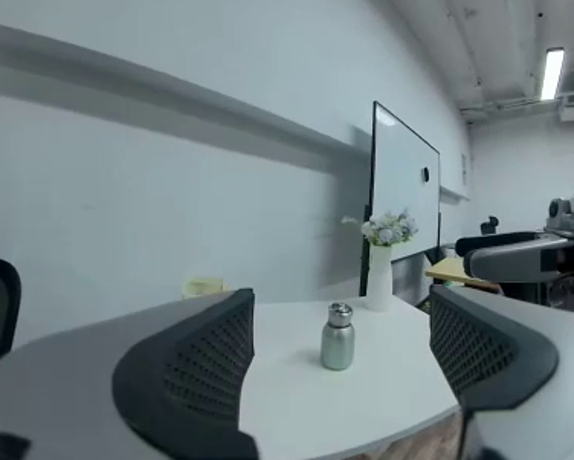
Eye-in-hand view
From where the picture was taken, the bottle at pixel (336, 336) is about 51.8cm away.
In camera coordinates, the spot at pixel (499, 142) has a depth of 299.7cm.
Taking depth into account, the bottle at pixel (336, 336) and the spot at pixel (177, 32) are 105.9cm apart.
